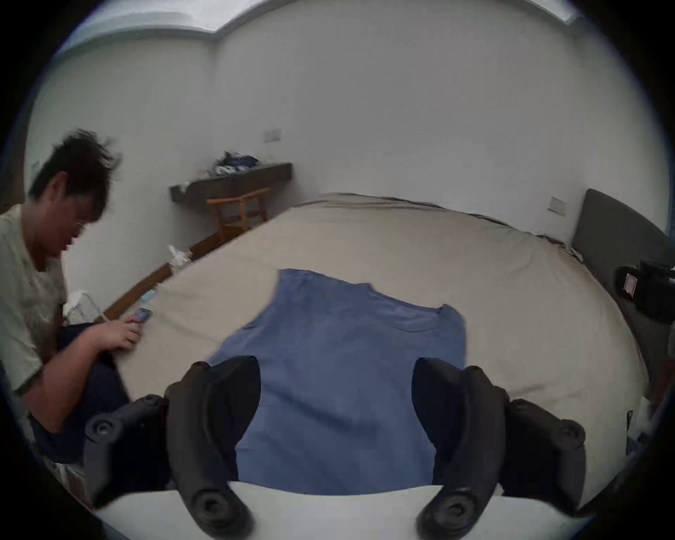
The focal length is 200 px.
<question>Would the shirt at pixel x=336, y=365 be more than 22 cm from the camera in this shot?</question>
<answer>yes</answer>
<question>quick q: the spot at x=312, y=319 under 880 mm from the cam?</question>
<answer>yes</answer>
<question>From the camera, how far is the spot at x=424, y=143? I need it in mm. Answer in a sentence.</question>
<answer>The camera sees the spot at x=424, y=143 at a depth of 1001 mm.</answer>
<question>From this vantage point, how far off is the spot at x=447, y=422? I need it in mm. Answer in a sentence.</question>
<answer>The spot at x=447, y=422 sits 59 mm from the camera.</answer>
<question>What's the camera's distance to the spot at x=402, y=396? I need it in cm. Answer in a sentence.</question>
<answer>The spot at x=402, y=396 has a depth from the camera of 25.6 cm.</answer>
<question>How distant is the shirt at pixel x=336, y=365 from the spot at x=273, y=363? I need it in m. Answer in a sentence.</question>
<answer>Measured point to point, the spot at x=273, y=363 and the shirt at pixel x=336, y=365 are 0.105 m apart.</answer>
